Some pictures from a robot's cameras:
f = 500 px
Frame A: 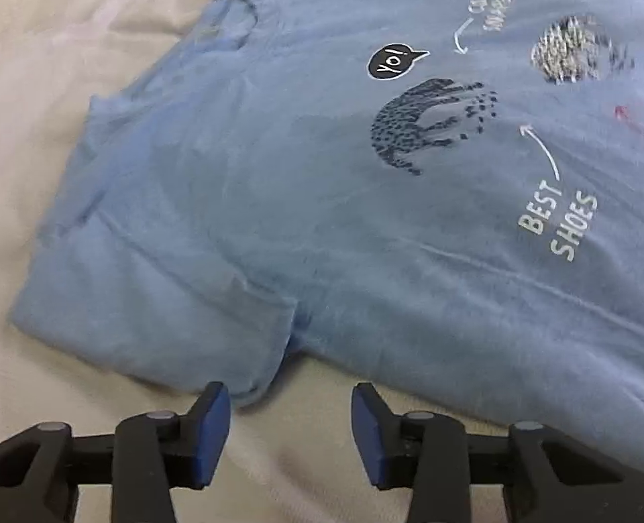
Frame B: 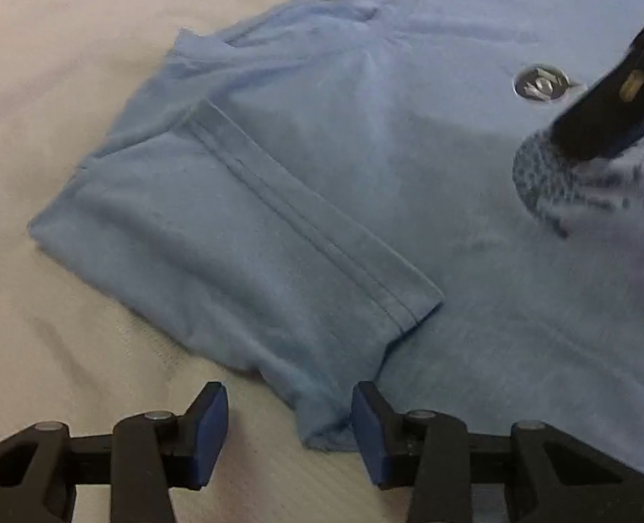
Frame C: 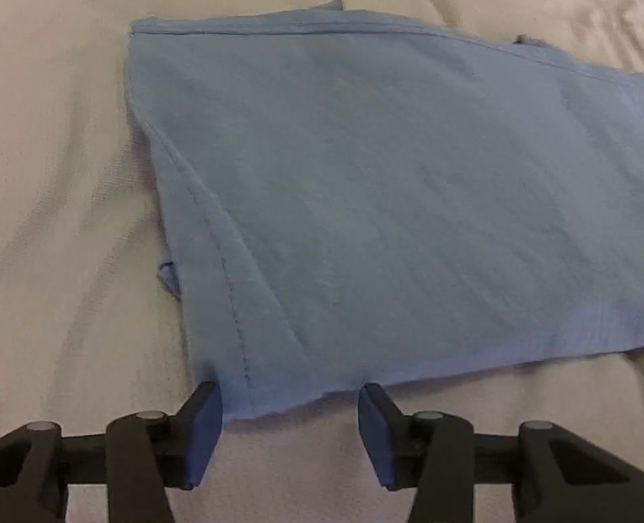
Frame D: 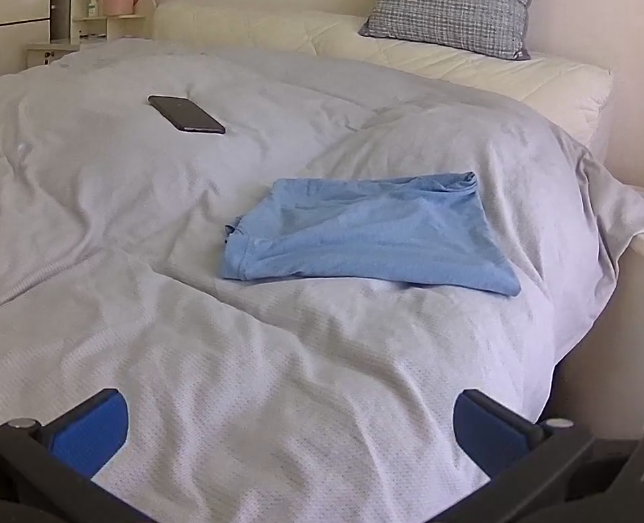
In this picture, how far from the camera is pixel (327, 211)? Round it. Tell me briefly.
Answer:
Roughly 23 inches.
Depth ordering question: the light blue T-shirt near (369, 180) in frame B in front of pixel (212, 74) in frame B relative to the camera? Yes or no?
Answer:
yes
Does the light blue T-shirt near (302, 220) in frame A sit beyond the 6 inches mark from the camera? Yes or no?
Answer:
yes
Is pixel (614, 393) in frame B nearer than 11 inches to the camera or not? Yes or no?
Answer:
yes
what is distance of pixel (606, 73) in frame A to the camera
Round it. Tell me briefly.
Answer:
Maybe 10 inches.
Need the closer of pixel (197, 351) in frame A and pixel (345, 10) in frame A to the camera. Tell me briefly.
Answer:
The nearer one is pixel (197, 351) in frame A.
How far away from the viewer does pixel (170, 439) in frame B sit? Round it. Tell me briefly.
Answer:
I'd say 4 inches.
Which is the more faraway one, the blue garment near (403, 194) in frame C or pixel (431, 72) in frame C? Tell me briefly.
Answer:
I think pixel (431, 72) in frame C.
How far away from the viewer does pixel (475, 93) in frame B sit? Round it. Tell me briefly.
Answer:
Its depth is about 9 inches.
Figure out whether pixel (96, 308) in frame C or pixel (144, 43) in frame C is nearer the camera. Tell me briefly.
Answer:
Looks like pixel (96, 308) in frame C.
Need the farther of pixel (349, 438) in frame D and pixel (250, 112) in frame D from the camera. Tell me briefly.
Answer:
That's pixel (250, 112) in frame D.
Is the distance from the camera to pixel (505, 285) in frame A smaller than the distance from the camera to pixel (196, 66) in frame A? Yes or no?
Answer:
yes
